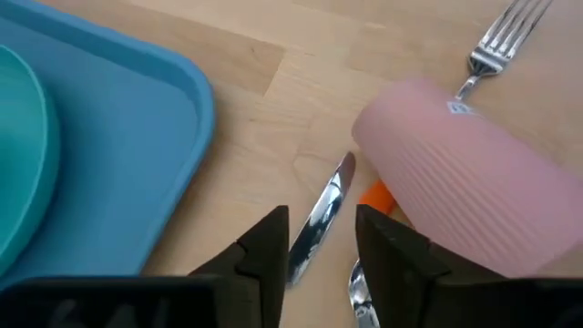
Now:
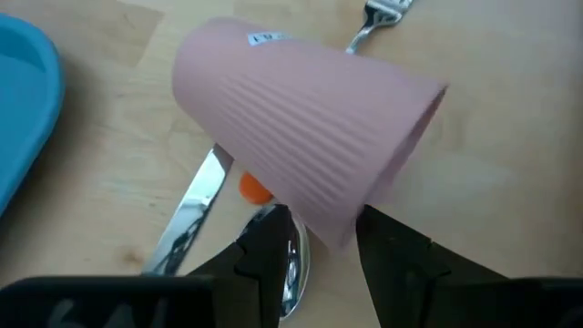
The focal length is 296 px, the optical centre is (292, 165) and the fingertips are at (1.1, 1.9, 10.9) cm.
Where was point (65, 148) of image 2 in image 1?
[208, 162]
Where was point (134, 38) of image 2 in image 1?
[261, 70]
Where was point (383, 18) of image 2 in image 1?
[486, 69]
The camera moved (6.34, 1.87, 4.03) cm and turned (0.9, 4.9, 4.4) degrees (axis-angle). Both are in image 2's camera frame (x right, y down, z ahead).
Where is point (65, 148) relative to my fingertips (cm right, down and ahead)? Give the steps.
Same point in image 1: (208, 162)
Lens distortion: small
Without the rotation = (208, 162) rotated by (-0.9, -4.9, -4.4) degrees = (180, 174)
Shift in x = 180 − 65 = 115 px
Pixels from centre = 180 − 292 = -112 px
Depth = (focal length × move right − pixels from centre × move ahead) ÷ shift = (296 × 6.34 − (-112) × 4.03) ÷ 115 = (1876.64 − (-451.36)) ÷ 115 = 2328 ÷ 115 = 20.2 cm
Right of the camera ≈ -15.8 cm
Down from the camera ≈ -1.2 cm
From the fingertips = (right, down, depth) − fingertips = (-15.8, -1.2, 20.2) − (1.1, 1.9, 10.9) = (-16.9, -3.1, 9.3) cm
Between the fingers? no
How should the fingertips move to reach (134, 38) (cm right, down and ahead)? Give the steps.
Same point in image 1: (261, 70)
Lens distortion: small
Without the rotation = (261, 70) rotated by (-0.9, -4.9, -4.4) degrees = (228, 77)
Shift in x = 228 − 134 = 94 px
Pixels from centre = 228 − 292 = -64 px
Depth = (focal length × move right − pixels from centre × move ahead) ÷ shift = (296 × 6.34 − (-64) × 4.03) ÷ 94 = (1876.64 − (-257.92)) ÷ 94 = 2134.56 ÷ 94 = 22.7 cm
Right of the camera ≈ -12.3 cm
Down from the camera ≈ -9.9 cm
From the fingertips = (right, down, depth) − fingertips = (-12.3, -9.9, 22.7) − (1.1, 1.9, 10.9) = (-13.4, -11.8, 11.8) cm
Between the fingers? no
